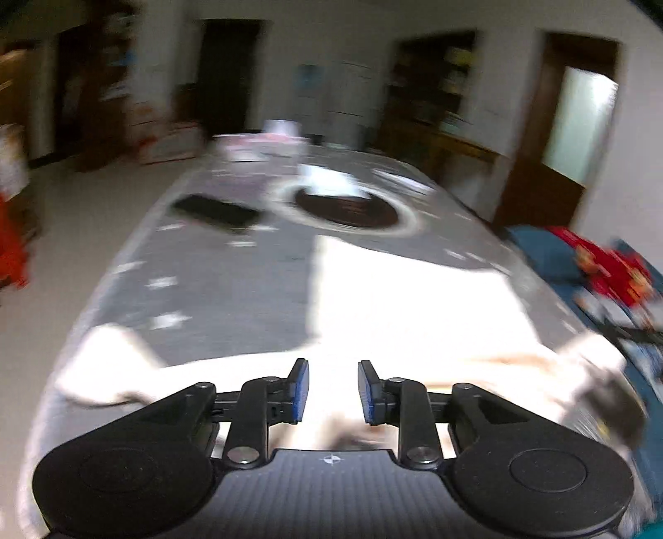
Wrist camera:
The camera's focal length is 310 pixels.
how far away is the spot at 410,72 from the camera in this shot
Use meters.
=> The spot at 410,72 has a depth from the camera of 3.524 meters.
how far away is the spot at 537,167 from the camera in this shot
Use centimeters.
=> Seen from the camera, the spot at 537,167 lies at a depth of 209.9 centimeters.
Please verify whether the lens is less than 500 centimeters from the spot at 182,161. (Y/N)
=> Y
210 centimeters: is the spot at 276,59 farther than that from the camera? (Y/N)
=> Y
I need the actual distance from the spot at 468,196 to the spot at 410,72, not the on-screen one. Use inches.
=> A straight line from the spot at 468,196 to the spot at 410,72 would be 94.0 inches long.
